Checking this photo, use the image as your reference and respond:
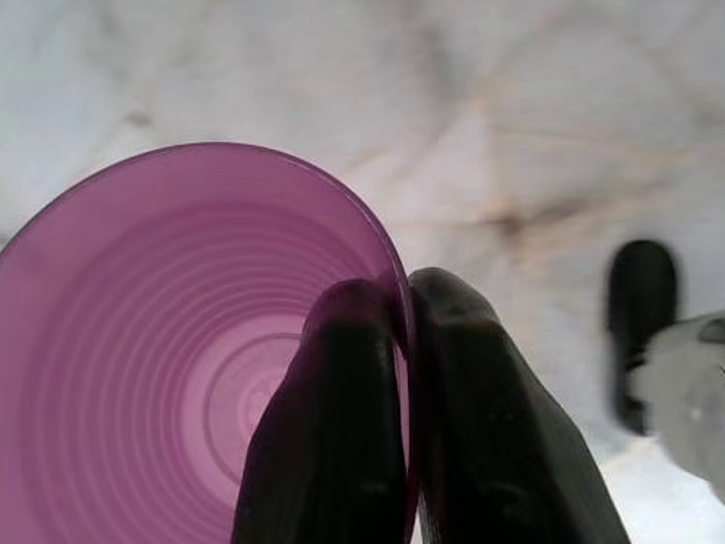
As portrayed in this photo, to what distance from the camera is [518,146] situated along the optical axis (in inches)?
25.03

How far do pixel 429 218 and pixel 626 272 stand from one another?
0.210 metres

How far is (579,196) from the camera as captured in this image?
626 millimetres

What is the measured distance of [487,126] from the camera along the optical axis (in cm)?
64.1

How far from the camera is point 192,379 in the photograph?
148 mm

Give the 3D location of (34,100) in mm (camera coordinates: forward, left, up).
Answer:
(796, 451, 236)

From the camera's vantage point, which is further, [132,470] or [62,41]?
[62,41]

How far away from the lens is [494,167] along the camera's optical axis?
25.24 inches

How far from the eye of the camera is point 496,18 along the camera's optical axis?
637mm

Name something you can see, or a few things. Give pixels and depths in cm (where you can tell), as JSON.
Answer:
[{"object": "purple cup", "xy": [126, 378], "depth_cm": 13.7}, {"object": "pale floor", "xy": [535, 85]}]

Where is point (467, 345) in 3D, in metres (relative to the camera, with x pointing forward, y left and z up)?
(0.070, -0.012, -0.009)

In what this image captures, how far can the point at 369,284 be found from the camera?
86 millimetres

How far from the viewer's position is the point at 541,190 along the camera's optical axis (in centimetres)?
63.3

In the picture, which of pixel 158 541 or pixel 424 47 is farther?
pixel 424 47

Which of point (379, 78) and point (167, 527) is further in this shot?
point (379, 78)

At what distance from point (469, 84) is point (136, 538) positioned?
60.3cm

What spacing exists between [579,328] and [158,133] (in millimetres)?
559

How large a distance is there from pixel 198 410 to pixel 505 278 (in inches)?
21.00
